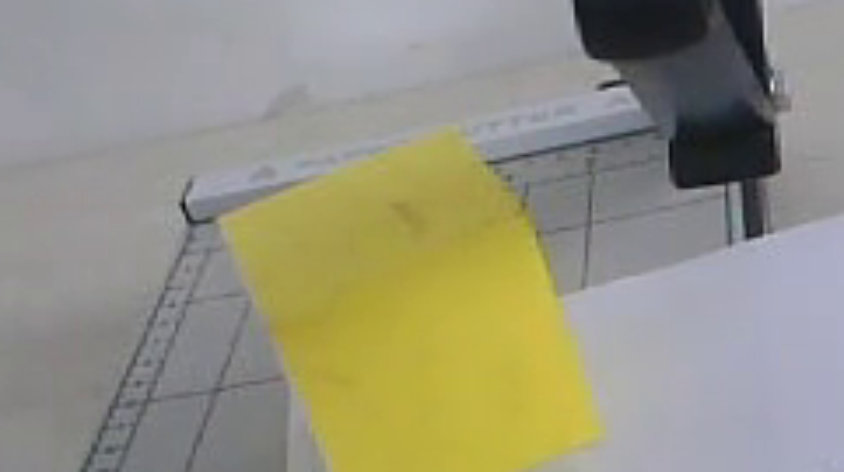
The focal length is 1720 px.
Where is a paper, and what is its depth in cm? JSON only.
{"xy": [397, 277], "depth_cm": 36.1}
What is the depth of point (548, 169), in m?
0.518
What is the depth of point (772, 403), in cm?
39.1
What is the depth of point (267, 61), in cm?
68.9
